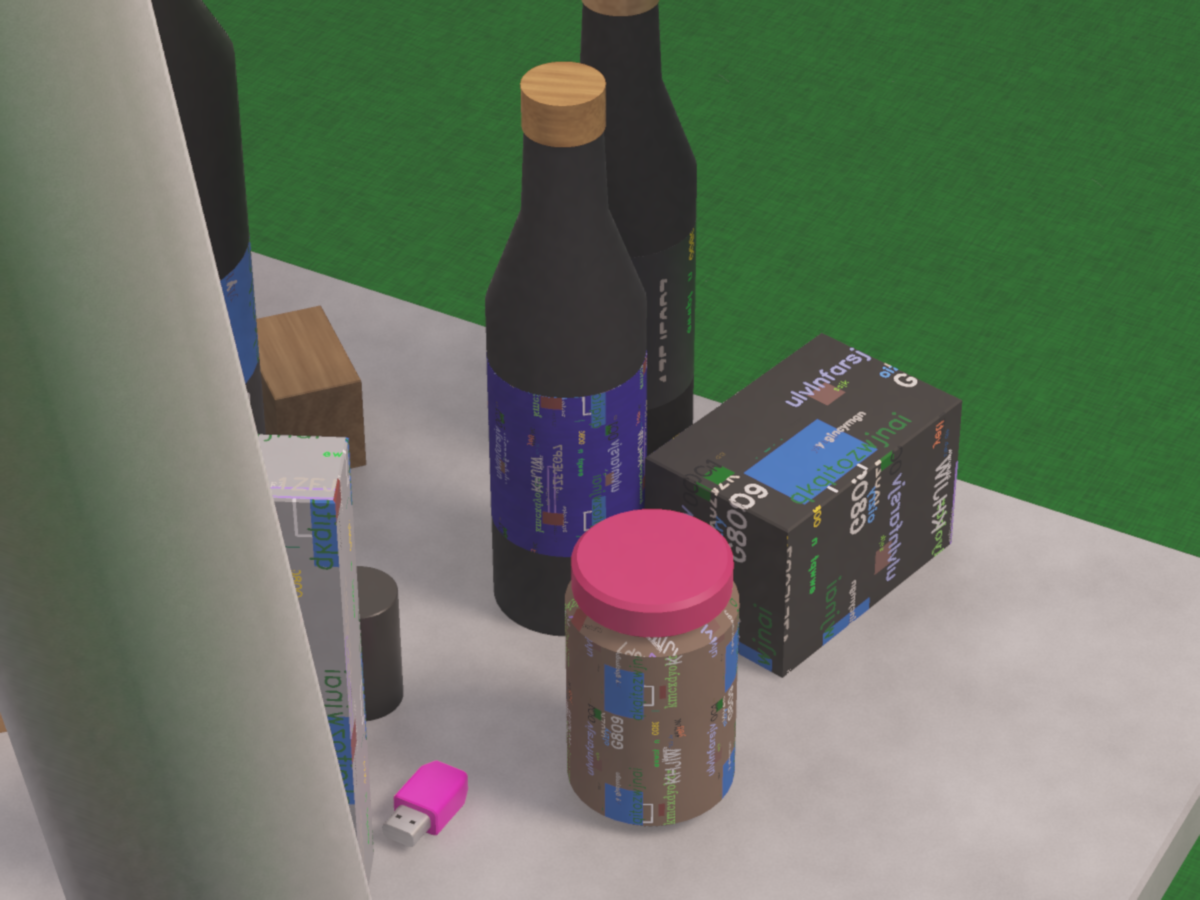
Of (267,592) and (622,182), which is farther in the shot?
(622,182)

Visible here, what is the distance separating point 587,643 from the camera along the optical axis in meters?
1.180

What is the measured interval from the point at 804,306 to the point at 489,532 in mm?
1367

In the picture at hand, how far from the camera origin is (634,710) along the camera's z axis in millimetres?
1186

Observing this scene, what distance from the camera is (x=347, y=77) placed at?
299.0 centimetres

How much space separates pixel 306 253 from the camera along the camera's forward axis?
277.0cm

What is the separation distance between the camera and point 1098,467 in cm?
253.7

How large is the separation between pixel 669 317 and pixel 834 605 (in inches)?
5.31

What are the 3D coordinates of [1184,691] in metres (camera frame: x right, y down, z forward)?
(0.222, 0.092, 1.285)

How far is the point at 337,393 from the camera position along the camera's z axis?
4.499 ft

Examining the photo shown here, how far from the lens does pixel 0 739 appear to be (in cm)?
126.6

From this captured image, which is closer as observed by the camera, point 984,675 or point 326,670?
point 326,670

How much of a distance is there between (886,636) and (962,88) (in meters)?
1.718

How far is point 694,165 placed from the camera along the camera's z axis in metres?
1.320

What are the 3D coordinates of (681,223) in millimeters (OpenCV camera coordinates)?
(32, -88, 1319)

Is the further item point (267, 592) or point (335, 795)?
point (335, 795)

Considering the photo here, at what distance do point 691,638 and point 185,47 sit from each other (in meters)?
0.271
